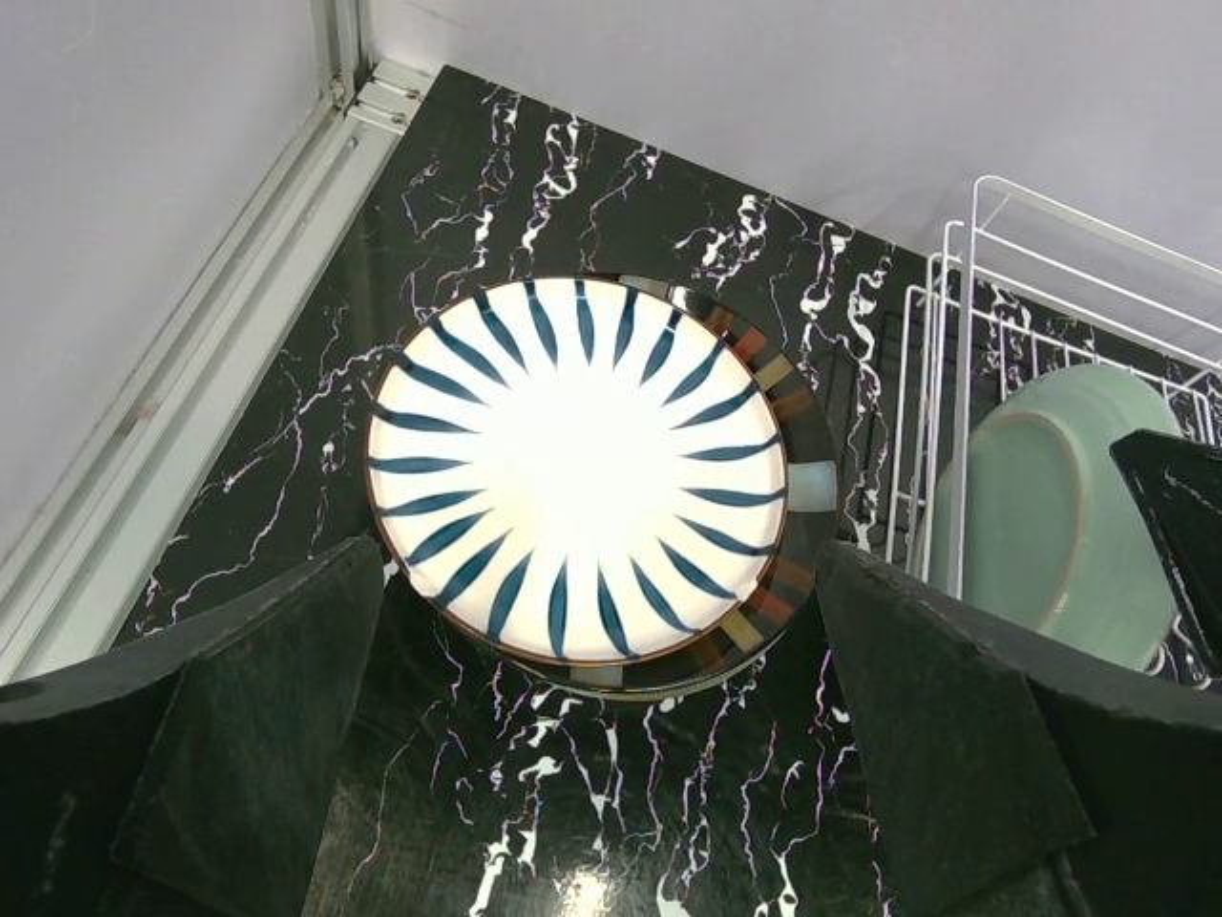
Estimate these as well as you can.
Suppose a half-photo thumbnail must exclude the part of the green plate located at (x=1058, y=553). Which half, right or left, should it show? Left
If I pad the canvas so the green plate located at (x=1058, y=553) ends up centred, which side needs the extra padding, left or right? Right
